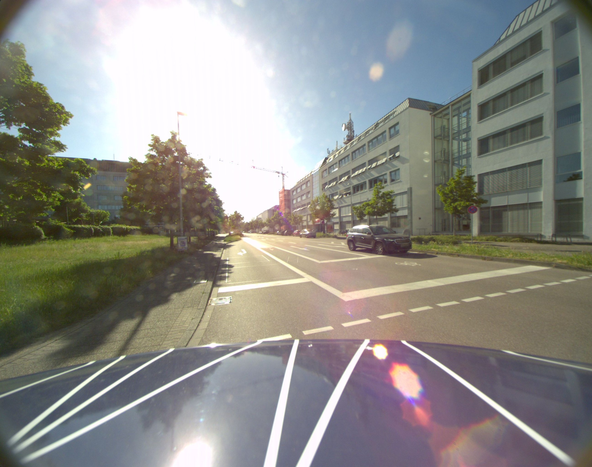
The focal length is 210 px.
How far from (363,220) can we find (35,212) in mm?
47475

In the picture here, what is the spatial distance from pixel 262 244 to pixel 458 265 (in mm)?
19208

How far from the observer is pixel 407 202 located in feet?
100

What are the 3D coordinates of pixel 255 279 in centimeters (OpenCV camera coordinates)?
(-150, 158, 751)

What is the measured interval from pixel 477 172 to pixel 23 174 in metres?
32.4

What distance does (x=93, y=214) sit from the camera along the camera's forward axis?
37.1 m

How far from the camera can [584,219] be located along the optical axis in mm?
15276

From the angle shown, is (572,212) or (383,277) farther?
(572,212)

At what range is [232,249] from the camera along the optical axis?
67.1 feet

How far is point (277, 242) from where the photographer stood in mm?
25921

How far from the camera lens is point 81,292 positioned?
16.3 feet

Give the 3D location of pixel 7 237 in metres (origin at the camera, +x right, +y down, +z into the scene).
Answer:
(-30.31, 0.18, 21.75)

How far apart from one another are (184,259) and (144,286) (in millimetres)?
5825

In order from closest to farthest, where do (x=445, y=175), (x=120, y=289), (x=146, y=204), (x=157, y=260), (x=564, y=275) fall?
(x=120, y=289) < (x=564, y=275) < (x=157, y=260) < (x=146, y=204) < (x=445, y=175)

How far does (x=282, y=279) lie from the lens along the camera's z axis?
737 centimetres

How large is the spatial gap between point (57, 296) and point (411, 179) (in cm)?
3458

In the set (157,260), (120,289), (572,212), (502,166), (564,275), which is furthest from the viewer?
(502,166)

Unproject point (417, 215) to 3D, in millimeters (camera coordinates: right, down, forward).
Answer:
(17517, -2922, 30184)

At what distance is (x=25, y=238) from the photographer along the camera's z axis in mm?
22209

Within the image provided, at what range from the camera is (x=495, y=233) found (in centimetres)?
2067

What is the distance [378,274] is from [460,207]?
16.8 m

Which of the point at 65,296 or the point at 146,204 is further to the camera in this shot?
the point at 146,204
